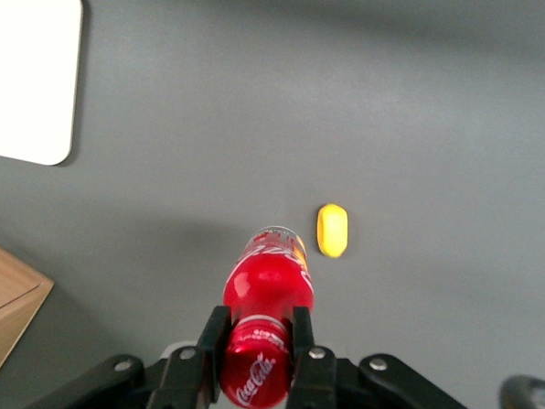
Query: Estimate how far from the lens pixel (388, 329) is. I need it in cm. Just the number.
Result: 60.1
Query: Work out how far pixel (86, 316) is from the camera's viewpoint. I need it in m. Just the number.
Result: 0.609
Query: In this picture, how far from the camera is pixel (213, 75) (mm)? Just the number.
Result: 529
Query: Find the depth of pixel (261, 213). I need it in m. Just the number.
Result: 0.567
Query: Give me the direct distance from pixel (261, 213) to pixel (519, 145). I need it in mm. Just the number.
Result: 418
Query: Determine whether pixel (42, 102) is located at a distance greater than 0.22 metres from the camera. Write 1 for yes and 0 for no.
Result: 1
